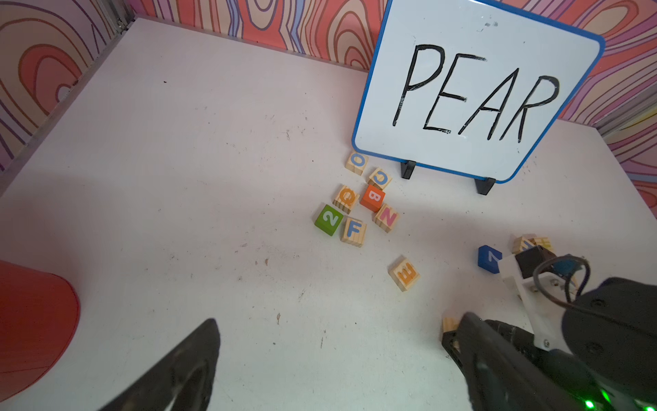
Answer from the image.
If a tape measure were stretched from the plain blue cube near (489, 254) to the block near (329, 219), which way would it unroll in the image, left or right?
left

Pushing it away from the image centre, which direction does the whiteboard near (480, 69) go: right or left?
right

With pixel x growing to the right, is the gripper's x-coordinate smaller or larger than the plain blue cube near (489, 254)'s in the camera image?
smaller

